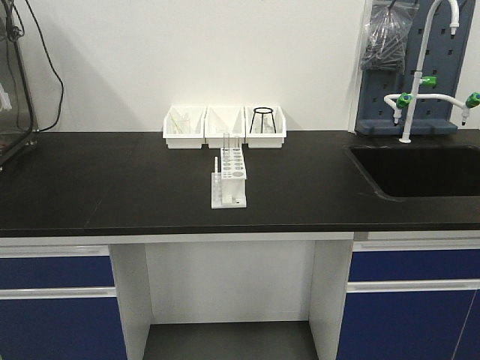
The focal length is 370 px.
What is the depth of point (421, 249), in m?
1.038
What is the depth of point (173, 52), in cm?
149.4
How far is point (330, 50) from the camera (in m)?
1.498
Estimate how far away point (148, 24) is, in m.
1.454
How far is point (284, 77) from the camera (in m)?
1.534
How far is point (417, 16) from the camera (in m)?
1.414
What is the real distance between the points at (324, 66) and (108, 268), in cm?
112.7
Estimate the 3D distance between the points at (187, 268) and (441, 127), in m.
1.193
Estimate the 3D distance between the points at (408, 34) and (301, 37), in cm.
41.1
